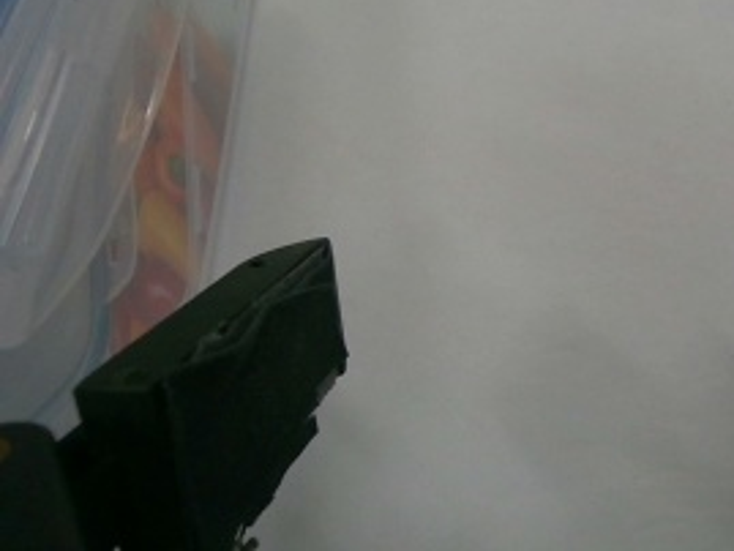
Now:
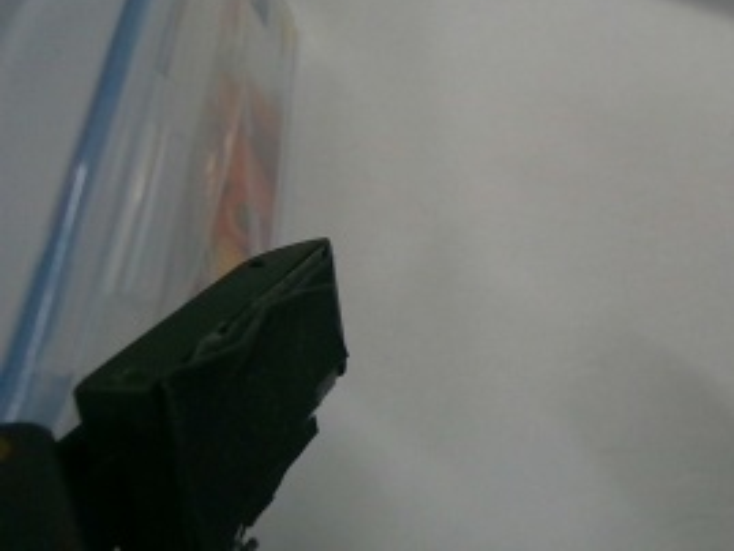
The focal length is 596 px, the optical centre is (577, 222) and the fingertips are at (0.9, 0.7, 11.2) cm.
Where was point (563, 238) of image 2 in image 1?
[541, 211]
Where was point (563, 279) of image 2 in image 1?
[539, 256]
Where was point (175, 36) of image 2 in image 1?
out of view
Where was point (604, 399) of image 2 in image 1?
[580, 389]
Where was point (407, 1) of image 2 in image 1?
out of view
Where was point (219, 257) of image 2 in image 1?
[145, 212]
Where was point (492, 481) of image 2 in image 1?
[454, 475]
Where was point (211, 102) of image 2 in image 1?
[138, 35]
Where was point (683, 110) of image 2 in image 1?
[677, 77]
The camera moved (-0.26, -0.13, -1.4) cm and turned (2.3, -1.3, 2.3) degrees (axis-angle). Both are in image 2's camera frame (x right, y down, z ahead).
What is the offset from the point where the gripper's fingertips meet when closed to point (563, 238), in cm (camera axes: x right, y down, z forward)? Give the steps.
Same point in image 1: (541, 211)
Lens distortion: small
Without the rotation = (541, 211) rotated by (-2.3, 1.3, -2.3) degrees = (555, 236)
Disparity in x = 555 - 563 = -8 px, too small to triangulate
Depth ≈ 16.6 cm
Right of the camera = (x - centre x) * depth / focal length = (563 - 577) * 16.6 / 596 = -0.4 cm
Down from the camera = (y - centre y) * depth / focal length = (238 - 222) * 16.6 / 596 = 0.4 cm
From the fingertips = (right, down, depth) - fingertips = (-0.4, 0.4, 16.6) - (0.9, 0.7, 11.2) = (-1.3, -0.3, 5.4) cm
Is that point where the fingertips would close? no
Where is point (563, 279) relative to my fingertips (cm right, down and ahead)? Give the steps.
Same point in image 1: (539, 256)
Lens distortion: small
Without the rotation = (539, 256) rotated by (-2.3, 1.3, -2.3) degrees = (554, 281)
Disparity in x = 554 - 563 = -9 px, too small to triangulate
Depth ≈ 15.9 cm
Right of the camera = (x - centre x) * depth / focal length = (563 - 577) * 15.9 / 596 = -0.4 cm
Down from the camera = (y - centre y) * depth / focal length = (279 - 222) * 15.9 / 596 = 1.5 cm
From the fingertips = (right, down, depth) - fingertips = (-0.4, 1.5, 15.9) - (0.9, 0.7, 11.2) = (-1.3, 0.8, 4.7) cm
Is that point where the fingertips would close? no
